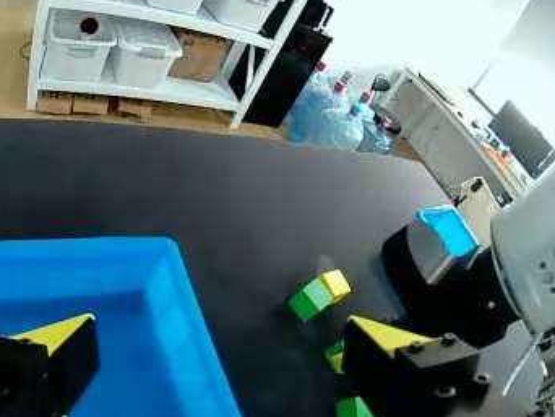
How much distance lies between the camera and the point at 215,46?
1.555 m

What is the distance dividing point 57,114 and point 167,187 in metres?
1.298

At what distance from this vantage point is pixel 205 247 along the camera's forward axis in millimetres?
347

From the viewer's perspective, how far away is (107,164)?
346 mm

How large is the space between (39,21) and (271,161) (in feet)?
3.903

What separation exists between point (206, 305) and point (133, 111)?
1.439 m

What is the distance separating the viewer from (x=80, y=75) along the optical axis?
122.2 cm

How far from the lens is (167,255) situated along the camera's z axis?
0.789 feet

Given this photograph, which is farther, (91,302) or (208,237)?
(208,237)

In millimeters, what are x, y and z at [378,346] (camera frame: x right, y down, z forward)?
(30, 39, 89)

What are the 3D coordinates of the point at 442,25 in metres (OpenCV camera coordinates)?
(1.553, -1.591, 2.498)

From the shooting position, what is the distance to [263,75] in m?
1.667

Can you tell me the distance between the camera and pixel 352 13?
214.2 centimetres

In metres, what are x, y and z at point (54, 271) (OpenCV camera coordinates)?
(-0.158, 0.048, 0.204)

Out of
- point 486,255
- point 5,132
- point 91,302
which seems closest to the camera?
point 486,255

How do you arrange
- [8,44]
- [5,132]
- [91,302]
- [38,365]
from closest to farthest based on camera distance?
[38,365], [91,302], [5,132], [8,44]

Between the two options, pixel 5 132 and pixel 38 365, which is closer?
pixel 38 365

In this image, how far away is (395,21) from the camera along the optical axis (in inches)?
91.41

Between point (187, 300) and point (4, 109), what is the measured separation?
1.481 meters

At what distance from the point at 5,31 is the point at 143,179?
204.9cm

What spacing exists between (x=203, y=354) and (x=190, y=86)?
5.388 ft

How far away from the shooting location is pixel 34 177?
0.928 feet

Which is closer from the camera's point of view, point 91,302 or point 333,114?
point 91,302
